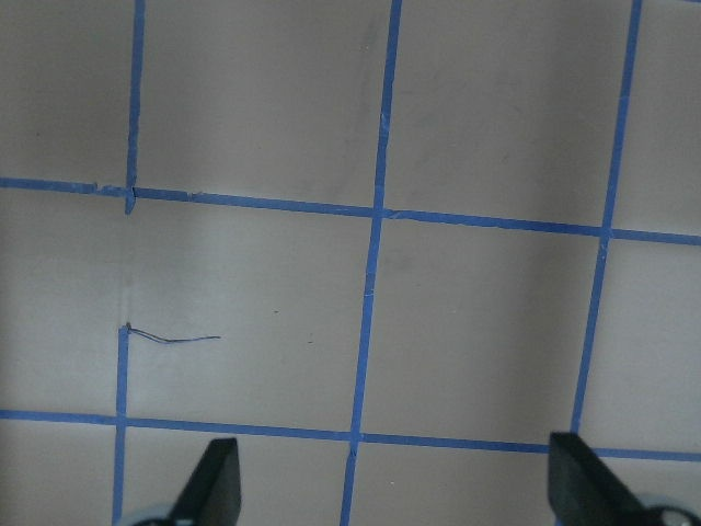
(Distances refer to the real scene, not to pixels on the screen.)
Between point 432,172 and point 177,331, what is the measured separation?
0.307 m

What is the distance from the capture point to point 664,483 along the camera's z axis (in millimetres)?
567

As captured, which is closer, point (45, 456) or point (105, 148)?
point (105, 148)

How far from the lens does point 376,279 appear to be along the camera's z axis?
525 millimetres

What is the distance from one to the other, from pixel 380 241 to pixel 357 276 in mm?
43

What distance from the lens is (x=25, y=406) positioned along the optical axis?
1.722ft

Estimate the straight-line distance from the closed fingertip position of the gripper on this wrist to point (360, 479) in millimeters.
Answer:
431

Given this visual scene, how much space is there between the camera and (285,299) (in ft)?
1.717

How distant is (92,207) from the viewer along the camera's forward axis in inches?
19.80

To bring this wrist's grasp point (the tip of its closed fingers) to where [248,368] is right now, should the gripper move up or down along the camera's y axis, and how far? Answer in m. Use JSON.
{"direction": "down", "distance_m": 0.054}

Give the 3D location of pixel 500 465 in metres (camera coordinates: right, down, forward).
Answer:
(0.157, 0.226, 0.556)

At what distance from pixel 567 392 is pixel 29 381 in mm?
569

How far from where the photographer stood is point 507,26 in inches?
19.61

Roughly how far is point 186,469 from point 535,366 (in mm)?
389

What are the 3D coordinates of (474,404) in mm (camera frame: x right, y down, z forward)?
(127, 157, 546)

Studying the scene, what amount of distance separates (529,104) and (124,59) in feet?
1.312

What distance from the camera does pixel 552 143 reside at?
51.4 cm

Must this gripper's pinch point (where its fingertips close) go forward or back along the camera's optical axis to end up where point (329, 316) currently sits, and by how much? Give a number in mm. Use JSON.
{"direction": "forward", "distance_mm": 368}

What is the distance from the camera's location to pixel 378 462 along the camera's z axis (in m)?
0.550

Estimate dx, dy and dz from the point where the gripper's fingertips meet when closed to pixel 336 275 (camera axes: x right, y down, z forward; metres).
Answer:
(-0.032, -0.044, 0.363)

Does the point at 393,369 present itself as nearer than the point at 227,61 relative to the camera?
No

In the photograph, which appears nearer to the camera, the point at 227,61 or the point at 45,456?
the point at 227,61

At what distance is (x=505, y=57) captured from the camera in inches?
19.76

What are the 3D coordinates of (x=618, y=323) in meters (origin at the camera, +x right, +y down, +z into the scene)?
(0.280, 0.069, 0.542)

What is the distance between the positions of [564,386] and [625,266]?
0.143 metres
